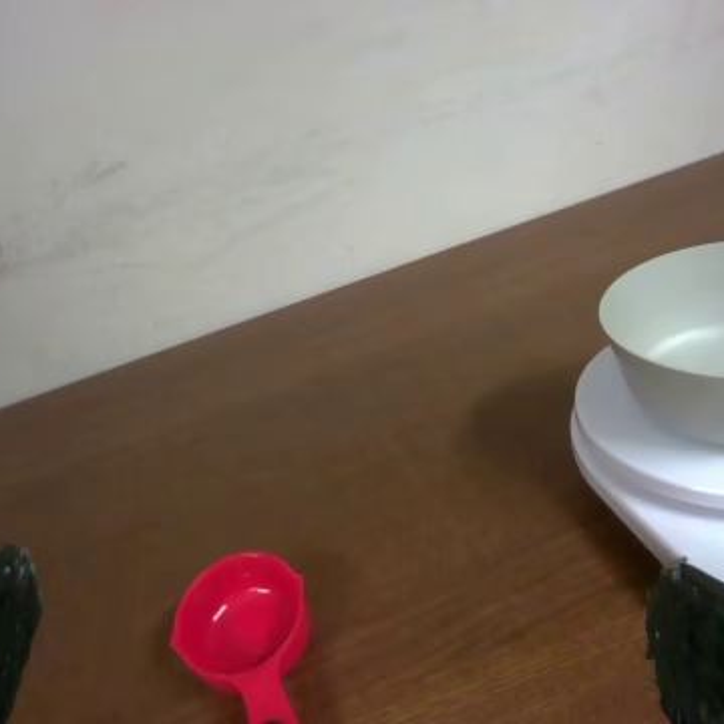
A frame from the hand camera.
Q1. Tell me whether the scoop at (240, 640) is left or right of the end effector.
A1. I'm going with left.

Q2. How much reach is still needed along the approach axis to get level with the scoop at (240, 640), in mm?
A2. Around 147 mm forward.

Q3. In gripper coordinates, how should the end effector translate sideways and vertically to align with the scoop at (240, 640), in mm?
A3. The gripper should go 53 mm left and 179 mm down.

